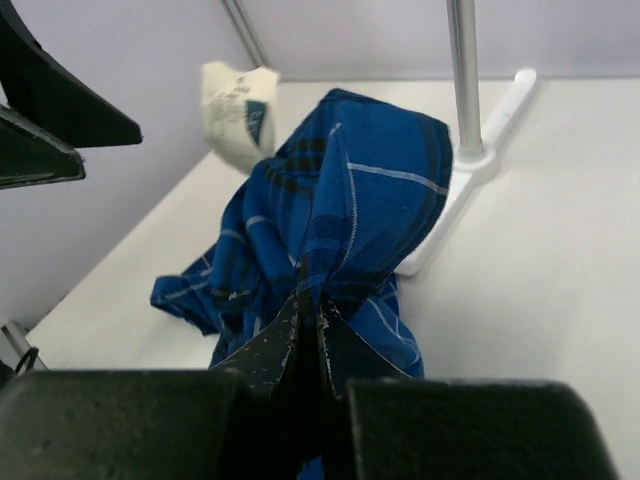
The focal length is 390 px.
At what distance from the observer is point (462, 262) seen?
0.416 metres

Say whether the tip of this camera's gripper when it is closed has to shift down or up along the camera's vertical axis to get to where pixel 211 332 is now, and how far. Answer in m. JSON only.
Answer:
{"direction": "down", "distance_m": 0.089}

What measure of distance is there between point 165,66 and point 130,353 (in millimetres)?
556

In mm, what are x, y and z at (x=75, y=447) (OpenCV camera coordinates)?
(-19, 16, 30)

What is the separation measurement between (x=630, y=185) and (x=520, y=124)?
0.163 m

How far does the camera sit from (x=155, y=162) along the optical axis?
2.603 ft

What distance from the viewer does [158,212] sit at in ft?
2.374

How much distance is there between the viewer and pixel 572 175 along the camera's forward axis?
43.5 cm

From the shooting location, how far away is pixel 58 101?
0.246 metres

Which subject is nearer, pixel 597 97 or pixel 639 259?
pixel 639 259

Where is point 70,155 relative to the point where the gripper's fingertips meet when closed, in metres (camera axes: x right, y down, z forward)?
(-0.108, -0.060, 0.025)

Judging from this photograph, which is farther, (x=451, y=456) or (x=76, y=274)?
(x=76, y=274)

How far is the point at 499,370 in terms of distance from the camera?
33.4 cm

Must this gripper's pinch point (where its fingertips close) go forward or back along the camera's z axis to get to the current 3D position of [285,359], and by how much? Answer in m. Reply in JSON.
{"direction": "back", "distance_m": 0.066}

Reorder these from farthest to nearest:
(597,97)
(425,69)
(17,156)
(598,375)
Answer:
(425,69) → (597,97) → (598,375) → (17,156)

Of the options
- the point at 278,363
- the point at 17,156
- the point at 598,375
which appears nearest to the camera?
the point at 278,363

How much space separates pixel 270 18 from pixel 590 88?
1.996 ft

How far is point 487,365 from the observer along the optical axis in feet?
1.115

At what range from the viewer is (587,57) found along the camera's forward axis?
1.744 feet

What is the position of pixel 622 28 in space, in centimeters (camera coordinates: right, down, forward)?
(37.9, -26.9, 48.7)

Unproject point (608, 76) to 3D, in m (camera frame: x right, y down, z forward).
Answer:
(0.392, -0.227, 0.526)

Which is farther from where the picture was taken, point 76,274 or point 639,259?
point 76,274

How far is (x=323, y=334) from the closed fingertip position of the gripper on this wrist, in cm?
5.0

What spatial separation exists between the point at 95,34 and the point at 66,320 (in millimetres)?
482

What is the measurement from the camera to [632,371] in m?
0.297

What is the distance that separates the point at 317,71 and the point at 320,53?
0.048m

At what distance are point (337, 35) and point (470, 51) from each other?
17.29 inches
